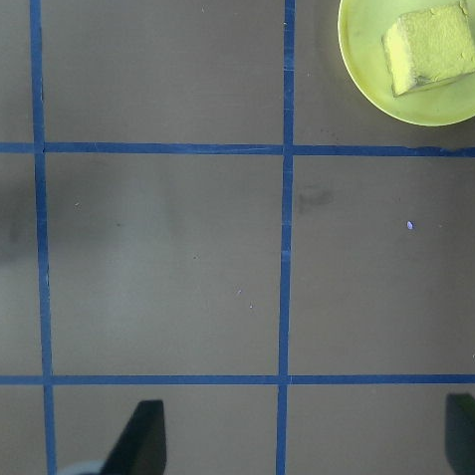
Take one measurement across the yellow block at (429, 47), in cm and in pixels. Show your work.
Real size ~ 7.9 cm
Endpoints: (385, 58), (472, 38)
Size in pixels = sqrt((472 - 385)**2 + (58 - 38)**2) = 89 px
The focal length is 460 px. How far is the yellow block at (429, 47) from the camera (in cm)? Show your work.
Depth = focal length * real size / size in pixels = 460 * 7.9 / 89 = 40.8 cm
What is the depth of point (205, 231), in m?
0.47
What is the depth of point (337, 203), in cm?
47.0
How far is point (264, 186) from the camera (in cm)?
46.5
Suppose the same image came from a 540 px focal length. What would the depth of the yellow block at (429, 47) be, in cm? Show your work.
Depth = focal length * real size / size in pixels = 540 * 7.9 / 89 = 47.9 cm
